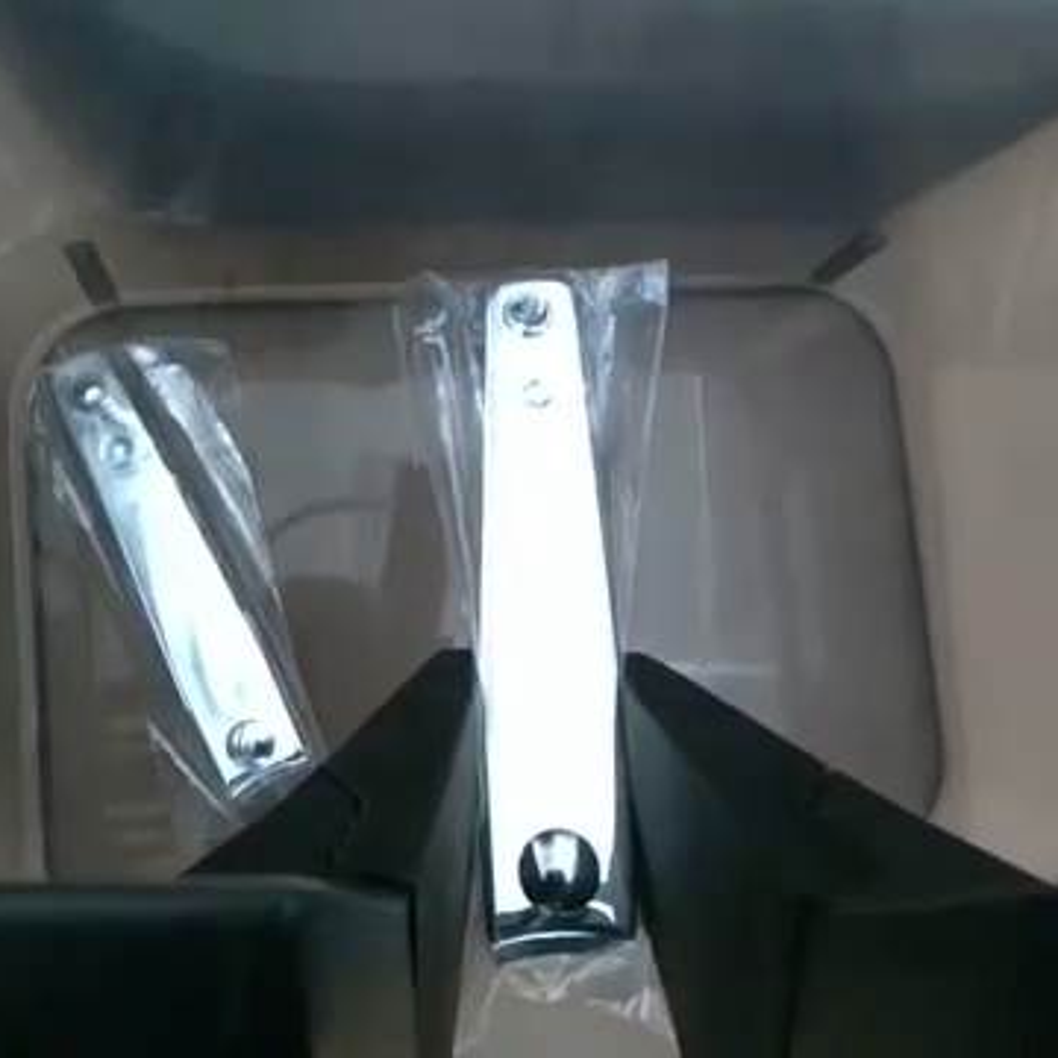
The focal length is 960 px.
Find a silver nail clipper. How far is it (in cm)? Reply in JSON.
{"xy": [559, 900], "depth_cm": 8.8}
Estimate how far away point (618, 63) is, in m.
0.125
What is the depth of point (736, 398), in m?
0.194
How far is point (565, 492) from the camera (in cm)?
10.4
